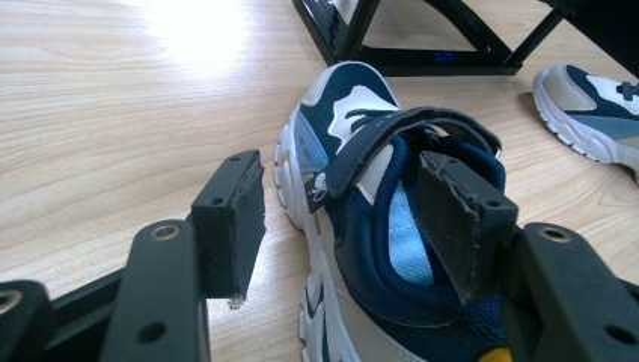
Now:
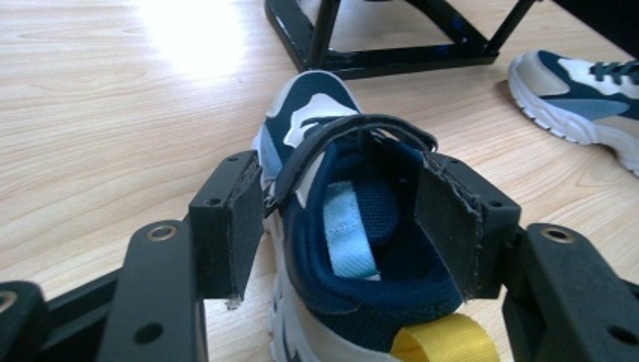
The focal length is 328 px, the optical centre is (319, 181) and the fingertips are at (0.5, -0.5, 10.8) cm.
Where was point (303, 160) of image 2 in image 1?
[367, 151]
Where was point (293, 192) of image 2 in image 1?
[353, 185]
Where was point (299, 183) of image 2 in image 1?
[360, 176]
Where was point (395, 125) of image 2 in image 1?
[463, 123]
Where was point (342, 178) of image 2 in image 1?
[403, 175]
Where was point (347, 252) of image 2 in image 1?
[402, 256]
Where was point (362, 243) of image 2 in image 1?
[418, 247]
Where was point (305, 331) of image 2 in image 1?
[354, 340]
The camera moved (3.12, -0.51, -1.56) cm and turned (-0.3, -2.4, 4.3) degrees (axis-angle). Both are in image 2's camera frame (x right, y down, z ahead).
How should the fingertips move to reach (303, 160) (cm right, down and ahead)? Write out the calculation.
In image 1: (367, 151)
Lens distortion: small
Corrected for the turn = (367, 151) rotated by (0.3, 2.4, -4.3) degrees = (379, 145)
Disparity in x = 379 - 303 = 76 px
Pixels from centre = 379 - 319 = 60 px
Depth = (focal length · move right - pixels from centre · move ahead) / disparity = (328 · 3.12 - 60 · (-1.56)) / 76 = (1023.36 - (-93.6)) / 76 = 1116.96 / 76 = 14.7 cm
Right of the camera = (x - centre x) · depth / focal length = (303 - 319) · 14.7 / 328 = -0.7 cm
Down from the camera = (y - centre y) · depth / focal length = (160 - 181) · 14.7 / 328 = -0.9 cm
Offset = (right, down, depth) - fingertips = (-0.7, -0.9, 14.7) - (0.5, -0.5, 10.8) = (-1.2, -0.4, 3.9) cm
Is that point where the fingertips would close? no
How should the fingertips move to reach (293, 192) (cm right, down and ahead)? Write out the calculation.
In image 1: (353, 185)
Lens distortion: small
Corrected for the turn = (353, 185) rotated by (0.3, 2.4, -4.3) degrees = (367, 180)
Disparity in x = 367 - 293 = 74 px
Pixels from centre = 367 - 319 = 48 px
Depth = (focal length · move right - pixels from centre · move ahead) / disparity = (328 · 3.12 - 48 · (-1.56)) / 74 = (1023.36 - (-74.88)) / 74 = 1098.24 / 74 = 14.8 cm
Right of the camera = (x - centre x) · depth / focal length = (293 - 319) · 14.8 / 328 = -1.2 cm
Down from the camera = (y - centre y) · depth / focal length = (192 - 181) · 14.8 / 328 = 0.5 cm
Offset = (right, down, depth) - fingertips = (-1.2, 0.5, 14.8) - (0.5, -0.5, 10.8) = (-1.7, 1.0, 4.0) cm
Is that point where the fingertips would close? no
